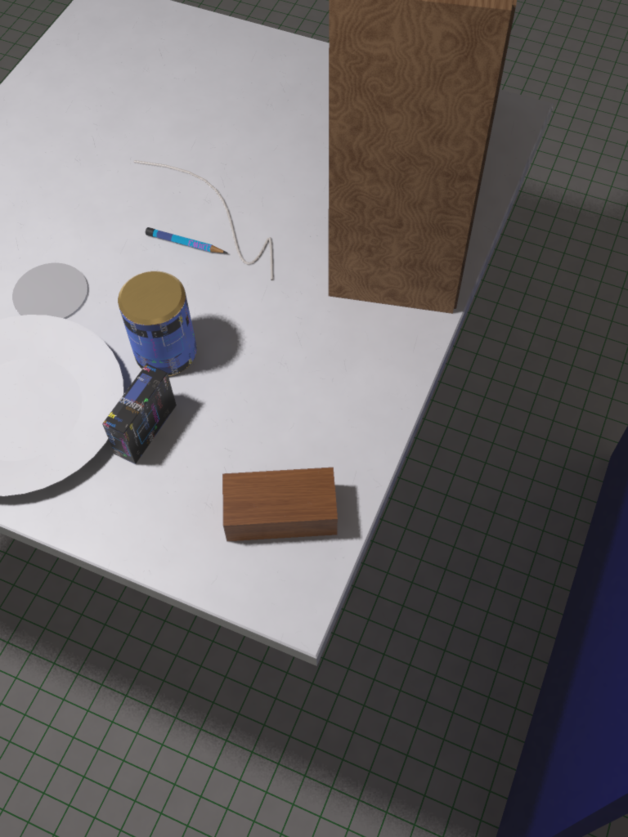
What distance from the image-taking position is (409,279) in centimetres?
109.7

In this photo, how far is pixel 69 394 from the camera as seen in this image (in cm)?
107.9

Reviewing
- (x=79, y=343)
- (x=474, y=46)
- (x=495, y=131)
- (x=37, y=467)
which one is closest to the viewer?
(x=474, y=46)

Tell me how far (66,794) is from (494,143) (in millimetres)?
1313

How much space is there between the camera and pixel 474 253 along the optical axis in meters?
1.183

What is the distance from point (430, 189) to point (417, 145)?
59mm

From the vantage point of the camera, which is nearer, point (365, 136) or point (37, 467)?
point (365, 136)

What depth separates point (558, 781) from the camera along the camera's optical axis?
121.2 cm

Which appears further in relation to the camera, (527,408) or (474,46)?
(527,408)

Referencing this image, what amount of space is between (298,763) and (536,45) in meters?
2.068

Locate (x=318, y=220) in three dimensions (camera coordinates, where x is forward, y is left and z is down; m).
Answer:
(1.215, -0.006, -0.258)

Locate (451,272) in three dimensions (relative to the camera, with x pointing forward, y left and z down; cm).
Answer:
(107.2, -15.8, -16.7)

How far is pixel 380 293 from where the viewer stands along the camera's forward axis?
1129 mm

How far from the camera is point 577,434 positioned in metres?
2.029

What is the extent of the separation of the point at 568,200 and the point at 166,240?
147.6 cm

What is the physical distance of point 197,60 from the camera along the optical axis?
1375 millimetres

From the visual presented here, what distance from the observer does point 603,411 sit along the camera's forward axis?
6.749ft
